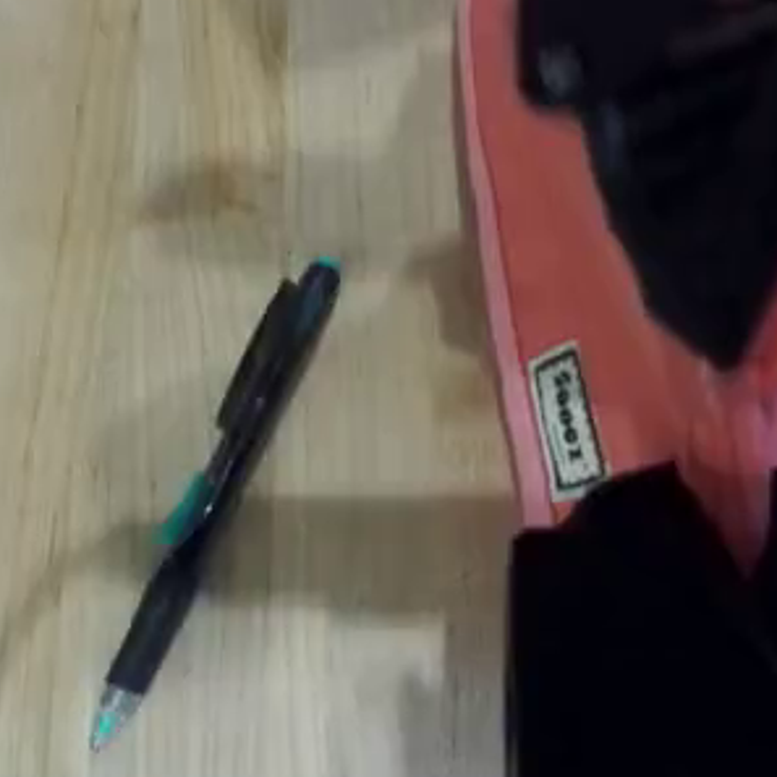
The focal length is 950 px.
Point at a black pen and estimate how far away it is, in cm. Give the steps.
Location: (302, 304)
Edges: (92, 746), (321, 261)
Size in the image = sqrt((321 - 92)**2 + (746 - 261)**2) = 536 px
True size ~ 14.5 cm
Distance from the camera = focal length * true size / size in the image = 950 * 14.5 / 536 = 25.7 cm
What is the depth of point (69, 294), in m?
0.279
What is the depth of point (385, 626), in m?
0.263
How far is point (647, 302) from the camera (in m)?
0.178
